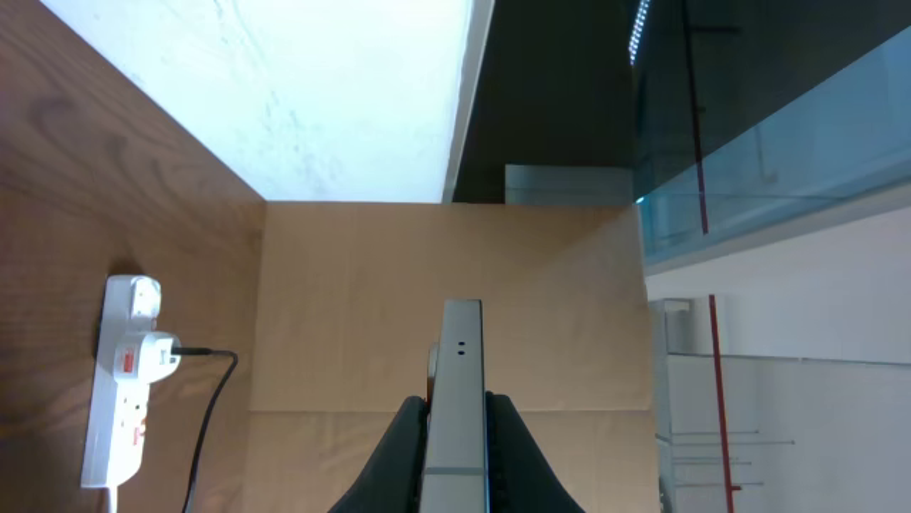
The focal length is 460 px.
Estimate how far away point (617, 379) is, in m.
0.884
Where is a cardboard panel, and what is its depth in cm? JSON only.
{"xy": [356, 285], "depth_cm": 91.0}
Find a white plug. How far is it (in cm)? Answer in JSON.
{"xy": [154, 351], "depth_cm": 45.2}
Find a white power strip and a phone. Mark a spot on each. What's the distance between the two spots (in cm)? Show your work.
White power strip: at (127, 378), depth ~ 43.8 cm
Phone: at (459, 374), depth ~ 8.8 cm
Difference in the image plane ~ 33.1 cm
Depth difference = 43.8 - 8.8 = 35.0 cm
Total distance = sqrt(difference in the image plane**2 + depth difference**2) = sqrt(33.1**2 + 35.0**2) = 48.2 cm
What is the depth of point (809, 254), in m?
1.684
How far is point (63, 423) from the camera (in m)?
0.414
